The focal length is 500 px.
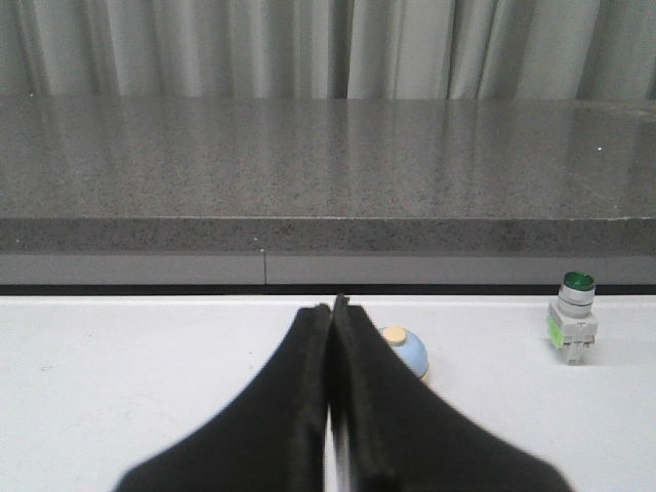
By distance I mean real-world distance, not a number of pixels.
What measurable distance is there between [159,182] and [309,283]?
22.2 cm

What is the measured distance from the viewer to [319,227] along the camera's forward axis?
522 millimetres

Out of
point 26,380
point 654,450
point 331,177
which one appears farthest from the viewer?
point 331,177

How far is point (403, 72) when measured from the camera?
1.09m

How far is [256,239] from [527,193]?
311 mm

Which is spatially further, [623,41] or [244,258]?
[623,41]

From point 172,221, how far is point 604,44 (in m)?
1.06

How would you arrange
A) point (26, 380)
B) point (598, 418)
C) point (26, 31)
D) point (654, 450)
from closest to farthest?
point (654, 450) < point (598, 418) < point (26, 380) < point (26, 31)

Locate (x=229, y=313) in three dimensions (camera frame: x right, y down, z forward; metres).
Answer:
(-0.105, 0.095, 0.530)

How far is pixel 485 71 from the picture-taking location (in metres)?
1.09

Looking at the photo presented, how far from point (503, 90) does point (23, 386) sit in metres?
1.06

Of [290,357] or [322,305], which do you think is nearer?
[290,357]

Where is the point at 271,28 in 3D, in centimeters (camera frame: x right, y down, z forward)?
(-12.1, -41.0, 106.1)

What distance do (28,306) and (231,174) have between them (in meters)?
0.27

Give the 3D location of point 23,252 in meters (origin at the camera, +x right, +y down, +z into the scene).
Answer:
(-0.327, 0.031, 0.542)

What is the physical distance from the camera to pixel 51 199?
565mm

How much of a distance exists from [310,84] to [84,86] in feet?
1.64

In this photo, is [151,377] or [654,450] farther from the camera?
[151,377]

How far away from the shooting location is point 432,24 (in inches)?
40.86

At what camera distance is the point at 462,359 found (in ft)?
1.53

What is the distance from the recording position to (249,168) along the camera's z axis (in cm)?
66.6

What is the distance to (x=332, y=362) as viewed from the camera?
0.352 ft

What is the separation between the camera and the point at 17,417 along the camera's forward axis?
402 millimetres
